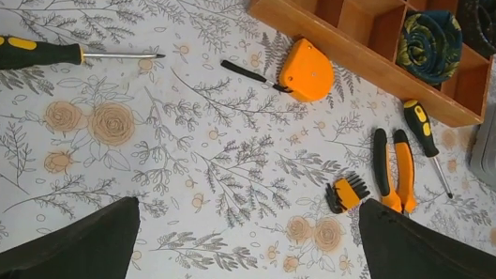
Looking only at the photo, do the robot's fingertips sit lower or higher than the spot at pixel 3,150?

lower

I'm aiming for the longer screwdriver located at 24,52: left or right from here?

left

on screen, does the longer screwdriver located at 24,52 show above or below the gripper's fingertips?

above

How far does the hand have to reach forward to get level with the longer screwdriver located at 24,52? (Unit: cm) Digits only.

16.4

